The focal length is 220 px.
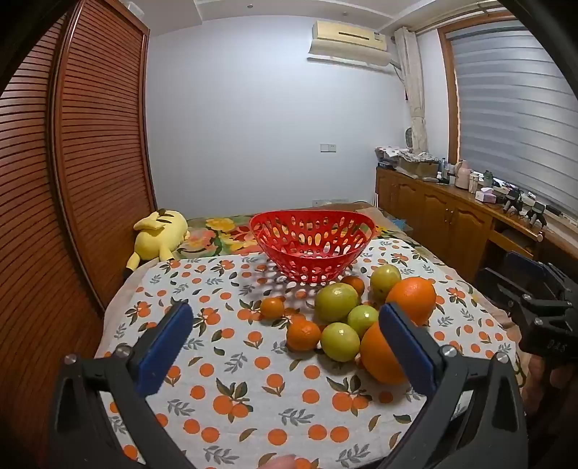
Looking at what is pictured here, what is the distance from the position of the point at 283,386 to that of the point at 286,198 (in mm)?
2211

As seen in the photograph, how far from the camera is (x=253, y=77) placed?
5.681 ft

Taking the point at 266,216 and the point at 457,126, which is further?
the point at 457,126

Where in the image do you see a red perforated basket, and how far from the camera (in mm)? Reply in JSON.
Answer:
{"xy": [313, 269], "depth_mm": 370}

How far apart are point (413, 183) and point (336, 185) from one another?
88.0cm

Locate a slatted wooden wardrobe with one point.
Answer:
(90,162)

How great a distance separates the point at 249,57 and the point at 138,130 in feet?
4.736

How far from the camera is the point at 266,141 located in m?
2.052

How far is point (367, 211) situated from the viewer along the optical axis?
1580mm

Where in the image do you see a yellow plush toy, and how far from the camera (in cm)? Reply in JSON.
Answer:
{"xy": [158, 236], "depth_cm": 91.8}

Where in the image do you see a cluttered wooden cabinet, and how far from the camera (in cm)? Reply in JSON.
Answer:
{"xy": [451, 209], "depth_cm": 131.1}

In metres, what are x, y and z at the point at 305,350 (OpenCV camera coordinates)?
(0.023, 0.148, 0.272)

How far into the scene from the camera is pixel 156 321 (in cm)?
32.1

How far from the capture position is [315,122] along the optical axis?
203.8 cm

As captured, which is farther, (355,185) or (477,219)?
(355,185)

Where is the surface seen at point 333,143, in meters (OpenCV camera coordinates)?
(0.489, -1.025, 2.162)

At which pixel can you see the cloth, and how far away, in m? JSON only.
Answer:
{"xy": [235, 378], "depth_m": 0.240}

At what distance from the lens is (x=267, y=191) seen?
2.283 metres

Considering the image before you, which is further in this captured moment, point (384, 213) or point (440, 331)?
point (384, 213)

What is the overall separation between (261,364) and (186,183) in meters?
2.220

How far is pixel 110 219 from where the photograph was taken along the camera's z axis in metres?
0.733

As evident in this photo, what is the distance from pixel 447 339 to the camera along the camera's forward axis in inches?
10.33
